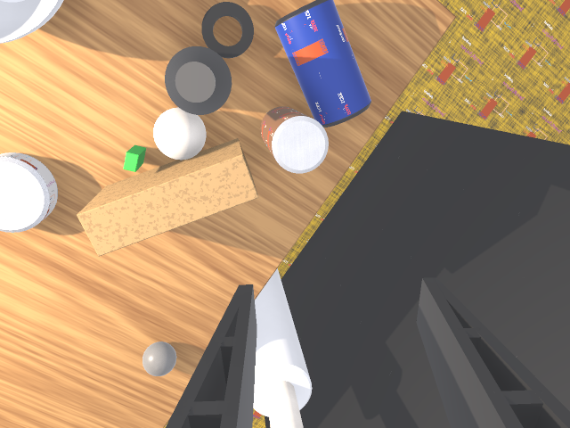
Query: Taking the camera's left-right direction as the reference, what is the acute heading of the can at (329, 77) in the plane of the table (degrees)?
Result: approx. 65°
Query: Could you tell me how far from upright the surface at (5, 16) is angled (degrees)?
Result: approx. 40°
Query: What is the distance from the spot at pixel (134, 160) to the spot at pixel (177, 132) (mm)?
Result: approx. 55mm
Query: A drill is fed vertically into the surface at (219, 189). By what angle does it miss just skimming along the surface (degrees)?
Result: approx. 90°
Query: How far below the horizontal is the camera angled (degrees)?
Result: approx. 71°
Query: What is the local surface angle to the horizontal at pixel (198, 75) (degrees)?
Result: approx. 0°
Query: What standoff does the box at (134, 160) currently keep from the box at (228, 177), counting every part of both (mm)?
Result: approx. 10mm
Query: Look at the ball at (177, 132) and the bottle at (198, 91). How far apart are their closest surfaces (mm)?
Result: approx. 6mm
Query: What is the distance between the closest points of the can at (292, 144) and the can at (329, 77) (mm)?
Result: approx. 9mm
